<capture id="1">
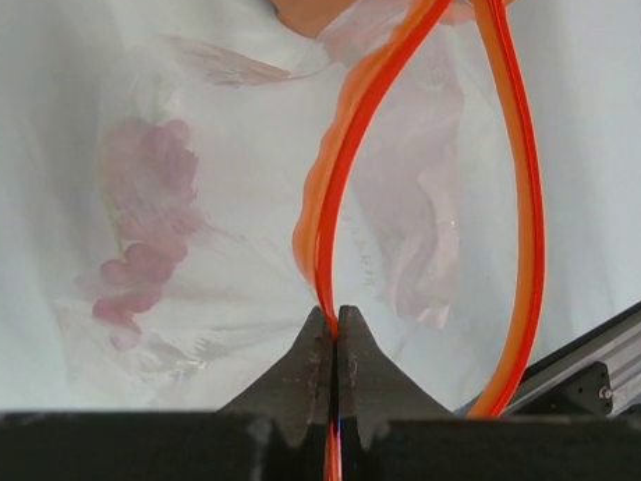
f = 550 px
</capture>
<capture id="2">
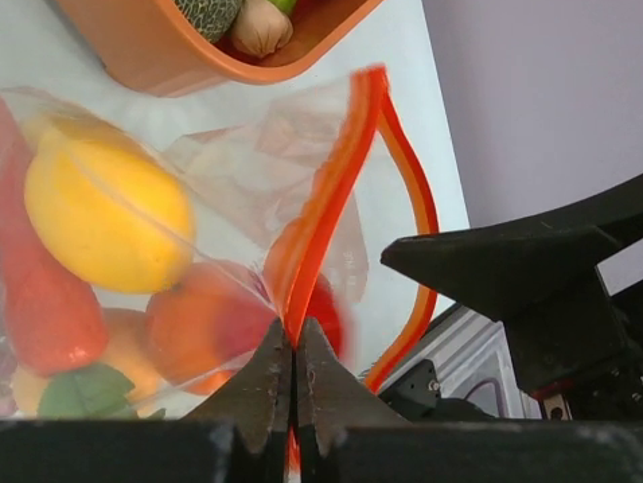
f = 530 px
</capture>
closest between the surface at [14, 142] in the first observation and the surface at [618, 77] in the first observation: surface at [14, 142] in the first observation
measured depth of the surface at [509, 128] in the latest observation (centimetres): 73.8
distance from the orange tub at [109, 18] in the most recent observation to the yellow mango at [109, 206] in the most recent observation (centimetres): 18.7
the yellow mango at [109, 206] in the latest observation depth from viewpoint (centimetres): 23.1
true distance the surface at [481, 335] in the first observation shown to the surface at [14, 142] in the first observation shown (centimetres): 43.0
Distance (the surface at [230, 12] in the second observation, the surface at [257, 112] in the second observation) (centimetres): 15.2
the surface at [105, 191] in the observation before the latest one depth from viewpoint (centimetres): 37.5
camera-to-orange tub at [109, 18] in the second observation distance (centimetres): 35.2
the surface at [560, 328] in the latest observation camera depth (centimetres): 24.1
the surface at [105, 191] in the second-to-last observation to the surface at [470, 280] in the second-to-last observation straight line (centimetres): 33.6
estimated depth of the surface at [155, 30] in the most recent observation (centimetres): 32.3
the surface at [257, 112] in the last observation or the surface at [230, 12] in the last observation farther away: surface at [257, 112] in the last observation
